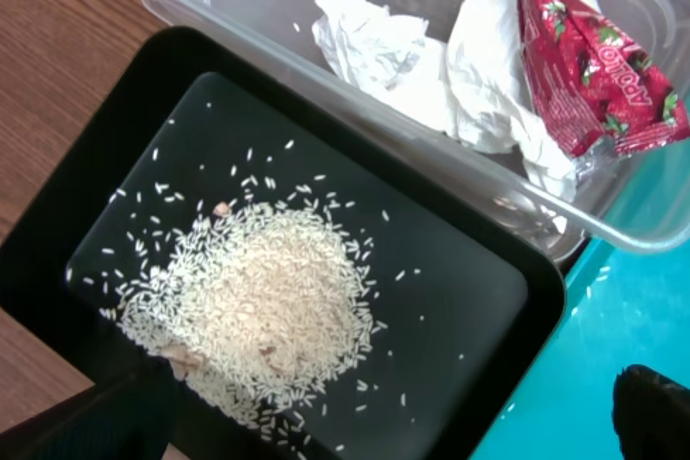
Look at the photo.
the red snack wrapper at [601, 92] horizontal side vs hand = Right
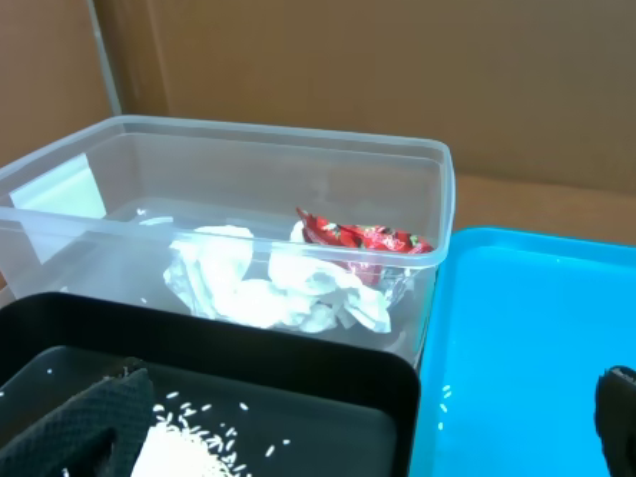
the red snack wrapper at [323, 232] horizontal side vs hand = Left
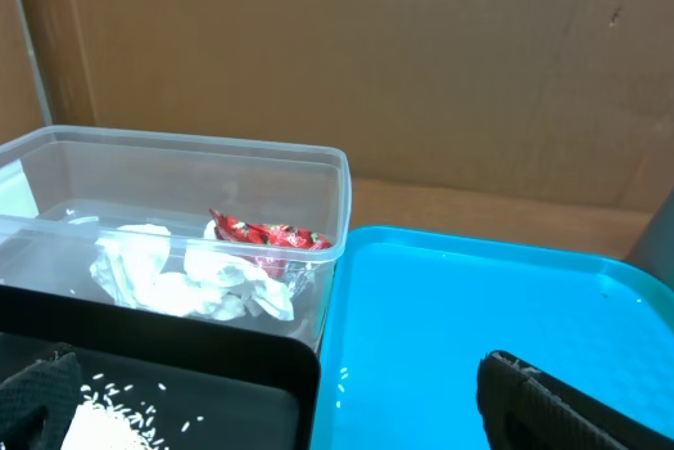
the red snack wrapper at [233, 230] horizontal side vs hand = Left
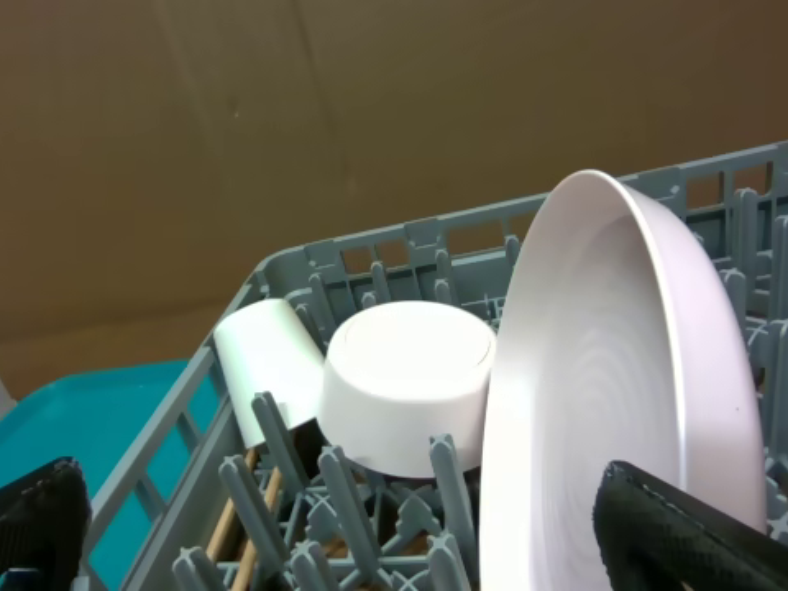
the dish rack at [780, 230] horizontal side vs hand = Right
